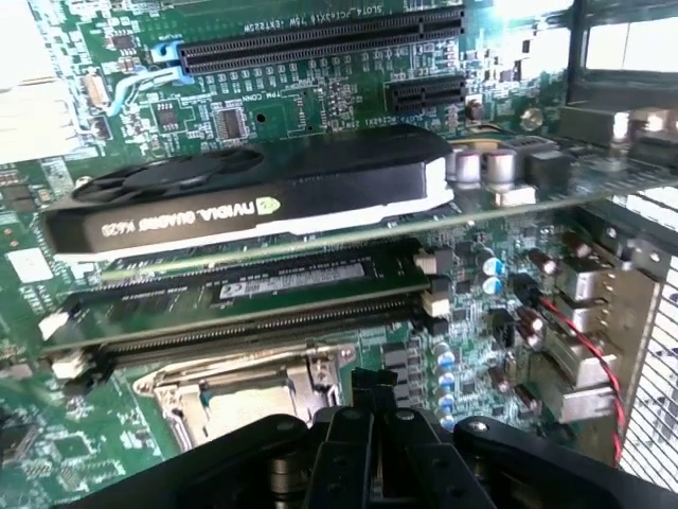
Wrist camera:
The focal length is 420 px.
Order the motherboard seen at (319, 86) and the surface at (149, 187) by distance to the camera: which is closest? The surface at (149, 187)
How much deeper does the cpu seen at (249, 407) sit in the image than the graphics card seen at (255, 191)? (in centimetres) 10.9cm
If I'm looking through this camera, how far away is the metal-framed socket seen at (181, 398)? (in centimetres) 19.0cm
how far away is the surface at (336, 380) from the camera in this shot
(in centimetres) 19.5cm
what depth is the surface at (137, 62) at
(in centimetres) 13.4cm
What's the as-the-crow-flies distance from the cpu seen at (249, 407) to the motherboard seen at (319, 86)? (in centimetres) 14.3cm
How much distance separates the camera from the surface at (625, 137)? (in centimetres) 11.9cm
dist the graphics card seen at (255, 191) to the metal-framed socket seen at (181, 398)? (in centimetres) 14.1cm
